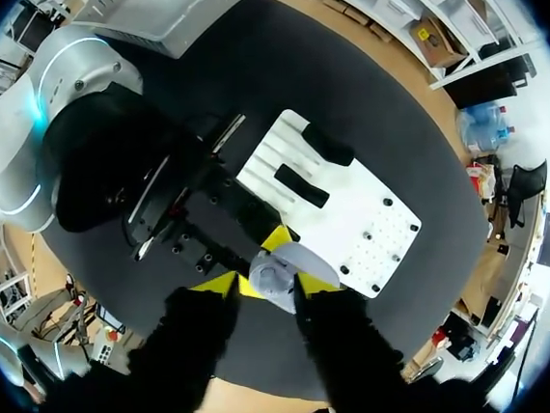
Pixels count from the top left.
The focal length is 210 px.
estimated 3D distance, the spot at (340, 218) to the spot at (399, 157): 14.7 cm
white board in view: yes
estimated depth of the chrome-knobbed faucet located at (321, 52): chrome-knobbed faucet not found
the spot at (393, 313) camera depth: 32.1 cm
